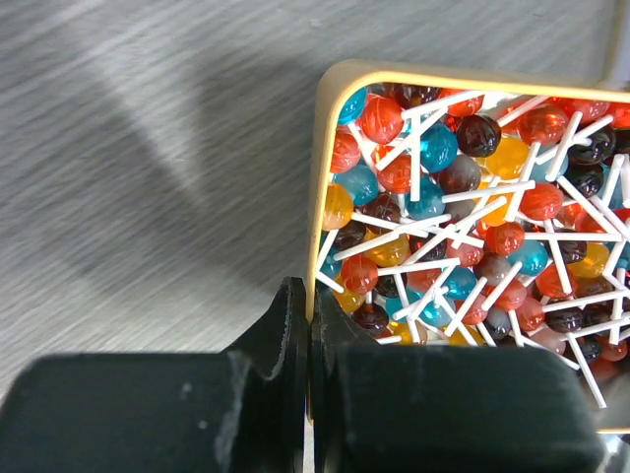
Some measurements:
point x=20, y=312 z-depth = 0.12 metres.
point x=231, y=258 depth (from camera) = 0.15 metres.
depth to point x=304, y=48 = 0.14 metres.
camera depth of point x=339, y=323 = 0.10 metres.
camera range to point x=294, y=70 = 0.14 metres.
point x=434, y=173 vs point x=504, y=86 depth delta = 0.04 metres.
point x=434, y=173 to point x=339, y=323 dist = 0.07 metres.
